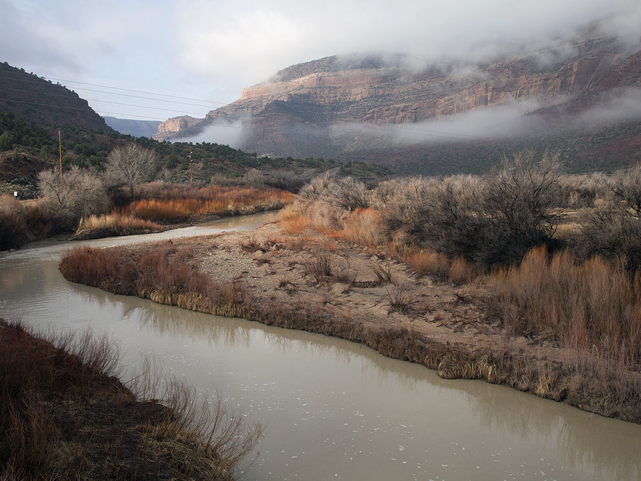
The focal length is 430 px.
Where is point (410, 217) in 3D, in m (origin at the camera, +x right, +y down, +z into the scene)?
(3.01, -0.78, 14.47)

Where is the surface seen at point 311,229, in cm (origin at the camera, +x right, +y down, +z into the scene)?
(-39, -45, 1817)

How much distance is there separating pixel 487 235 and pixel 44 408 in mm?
9870

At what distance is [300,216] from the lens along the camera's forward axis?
865 inches

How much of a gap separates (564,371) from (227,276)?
921 cm

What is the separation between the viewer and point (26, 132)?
1824 inches

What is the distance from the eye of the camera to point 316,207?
23359 millimetres

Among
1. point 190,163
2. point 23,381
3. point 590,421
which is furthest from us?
point 190,163

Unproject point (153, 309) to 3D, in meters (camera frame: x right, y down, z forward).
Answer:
(-4.44, 1.83, 11.31)

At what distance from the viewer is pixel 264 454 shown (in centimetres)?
510

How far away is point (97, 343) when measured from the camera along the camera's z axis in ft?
25.2

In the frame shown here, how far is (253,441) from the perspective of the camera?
210 inches

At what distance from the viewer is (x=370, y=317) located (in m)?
9.57

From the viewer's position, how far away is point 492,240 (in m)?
10.9

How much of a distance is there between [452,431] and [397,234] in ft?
30.1

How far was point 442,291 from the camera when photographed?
10.3 m

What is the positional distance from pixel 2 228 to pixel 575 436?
22765mm

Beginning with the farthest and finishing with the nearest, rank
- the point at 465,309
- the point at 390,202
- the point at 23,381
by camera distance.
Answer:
the point at 390,202 > the point at 465,309 > the point at 23,381

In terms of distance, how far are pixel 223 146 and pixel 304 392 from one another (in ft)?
252

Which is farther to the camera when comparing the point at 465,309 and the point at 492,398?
the point at 465,309

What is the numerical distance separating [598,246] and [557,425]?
512cm

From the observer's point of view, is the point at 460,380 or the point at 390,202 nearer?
the point at 460,380

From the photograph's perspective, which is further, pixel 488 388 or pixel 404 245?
pixel 404 245
